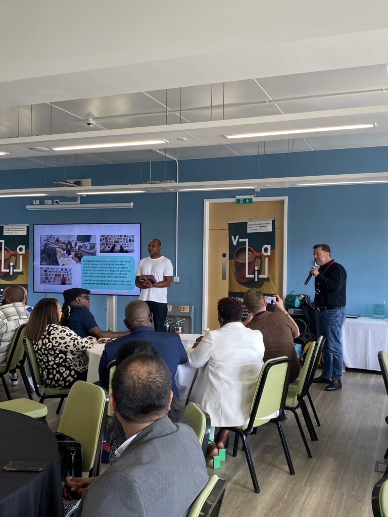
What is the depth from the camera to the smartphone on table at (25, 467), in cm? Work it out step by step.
Edge pixels: (3, 466), (47, 467)
True size parallel to the image plane ≈ 15.7 cm
Size in pixels = √((47 − 3)² + (467 − 466)²) = 44 px
Focal length ≈ 510 px
Distance = focal length × true size / size in pixels = 510 × 15.7 / 44 = 182.0 cm
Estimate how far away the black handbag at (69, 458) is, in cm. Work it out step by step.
Edge pixels: (57, 432), (64, 479)
True size parallel to the image plane ≈ 22.6 cm
Size in pixels = √((64 − 57)² + (479 − 432)²) = 48 px
Distance = focal length × true size / size in pixels = 510 × 22.6 / 48 = 240.1 cm
